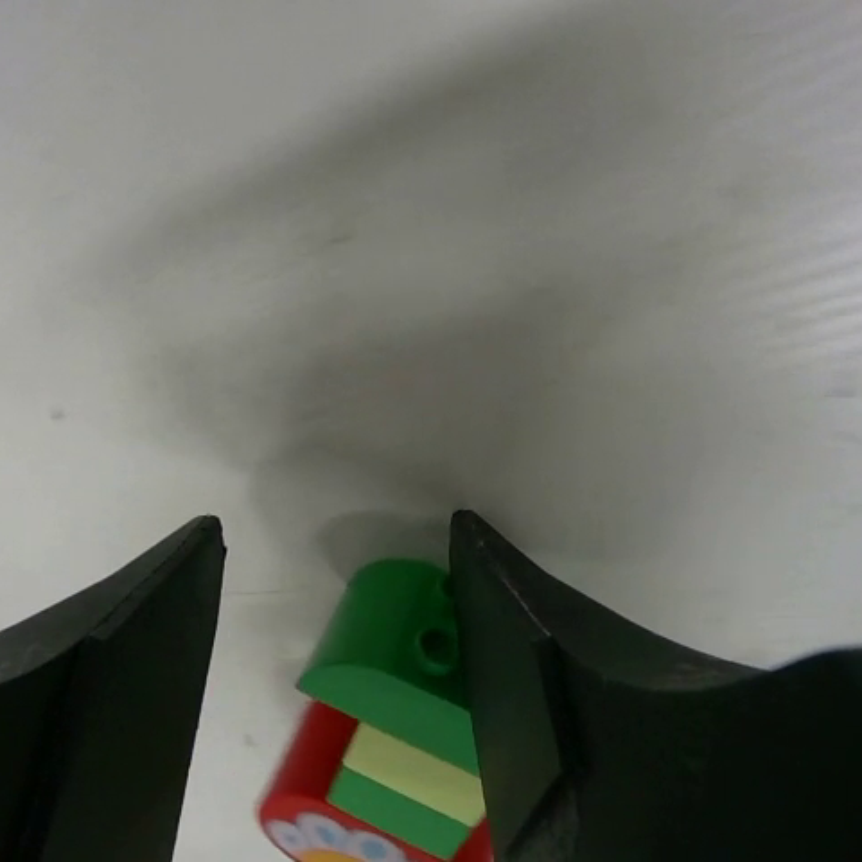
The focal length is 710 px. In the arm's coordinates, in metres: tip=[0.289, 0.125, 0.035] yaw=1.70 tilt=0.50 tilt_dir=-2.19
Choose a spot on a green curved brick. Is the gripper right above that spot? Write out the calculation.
Green curved brick: pixel (383, 665)
Spot straight below the gripper: (356, 498)
Gap right in the image ≈ 0.019 m
Gap up in the image ≈ -0.010 m
Image right, in the arm's axes = (cos(yaw), sin(yaw)) = (cos(1.70), sin(1.70)) = (-0.129, 0.992)
Image up, in the arm's axes = (-sin(yaw), cos(yaw)) = (-0.992, -0.129)
Move = gap right × image right + gap up × image up = 0.019 × (-0.129, 0.992) + (-0.010) × (-0.992, -0.129) = (0.007, 0.020) m
Target = tip + move = (0.289, 0.125) + (0.007, 0.020) = (0.296, 0.145) m
Length of the move = √(0.007² + 0.020²) = 0.021 m
Lined up (within 0.02 m)? 0.021 ≥ 0.02, so no
